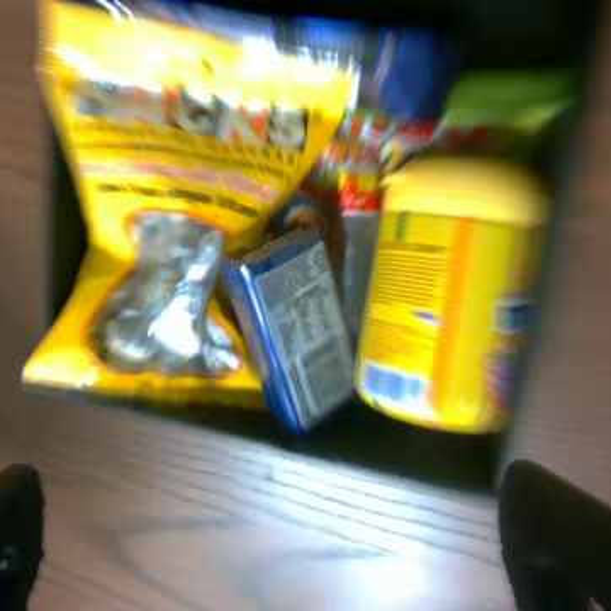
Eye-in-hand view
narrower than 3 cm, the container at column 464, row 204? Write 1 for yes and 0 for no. 0
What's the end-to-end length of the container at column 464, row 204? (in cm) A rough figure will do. 9 cm.
